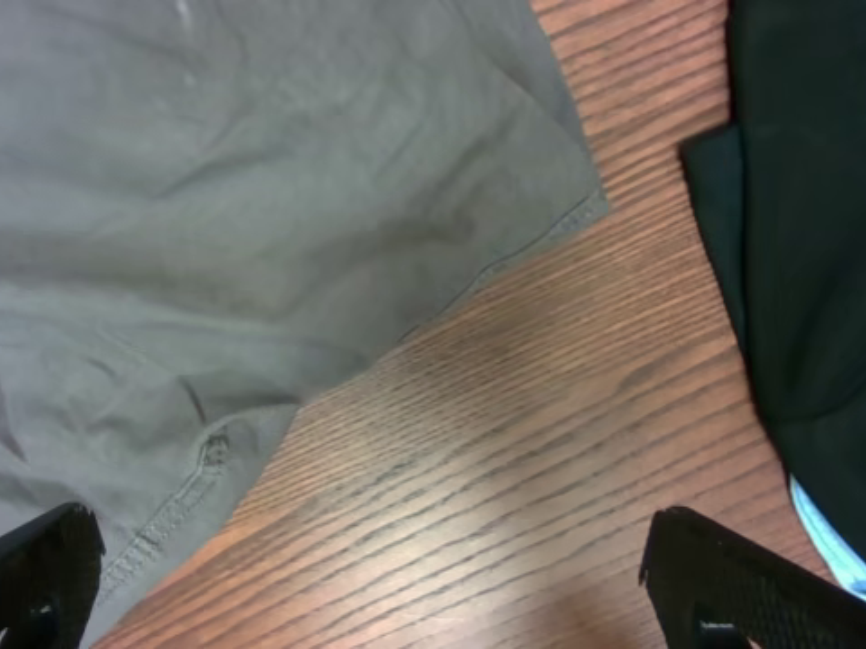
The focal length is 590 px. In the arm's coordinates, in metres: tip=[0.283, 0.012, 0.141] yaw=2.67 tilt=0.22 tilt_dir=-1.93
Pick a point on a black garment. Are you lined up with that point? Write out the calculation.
Black garment: at (823, 177)
Spot straight below the gripper: (382, 329)
Offset right in the picture ~ 0.162 m
Offset up in the picture ~ 0.061 m
Picture right, in the arm's axes = (cos(yaw), sin(yaw)) = (cos(2.67), sin(2.67)) = (-0.891, 0.454)
Picture up, in the arm's axes = (-sin(yaw), cos(yaw)) = (-0.454, -0.891)
Move = offset right * picture right + offset up * picture up = 0.162 * (-0.891, 0.454) + 0.061 * (-0.454, -0.891) = (-0.172, 0.019) m
New position = tip + move = (0.283, 0.012) + (-0.172, 0.019) = (0.111, 0.031) m
Distance to move = sqrt((-0.172)**2 + 0.019**2) = 0.173 m
Lined up (within 0.02 m)? 0.173 >= 0.02, so no
